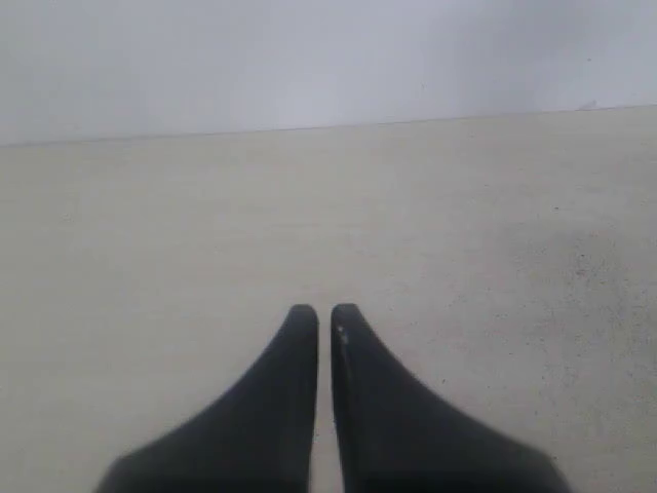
Q1. does point (x=300, y=283) exceed 0.6 m in distance from the camera
Answer yes or no.
A1. No.

Q2. Give the depth of point (x=633, y=206) relative to the camera.
A2. 0.478 m.

Q3. Length of the straight line joining point (x=300, y=283) and point (x=166, y=99)?
A3. 0.365 m.

Q4. In this image, is point (x=523, y=151) over 0.8 m away from the camera? Answer yes or no.
A4. No.

Q5. In this picture, how far from the camera is point (x=139, y=333)?
A5. 0.372 m.

Q6. Which one is farther, camera-wise: point (x=129, y=79) or point (x=43, y=247)?
A6. Point (x=129, y=79).

